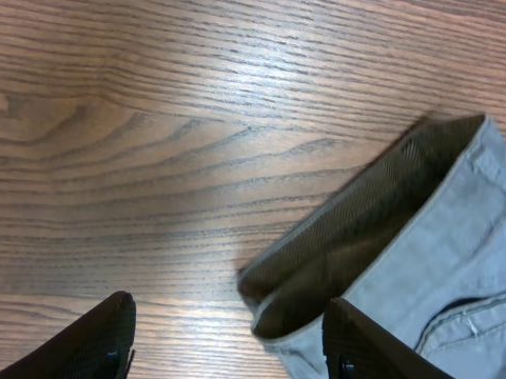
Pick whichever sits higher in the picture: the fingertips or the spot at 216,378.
The fingertips.

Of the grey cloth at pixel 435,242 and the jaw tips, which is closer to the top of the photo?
The grey cloth at pixel 435,242.

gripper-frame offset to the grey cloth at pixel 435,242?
13.5 centimetres right, 5.8 centimetres down, 11.6 centimetres forward.

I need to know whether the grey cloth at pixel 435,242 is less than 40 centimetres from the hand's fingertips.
Yes.

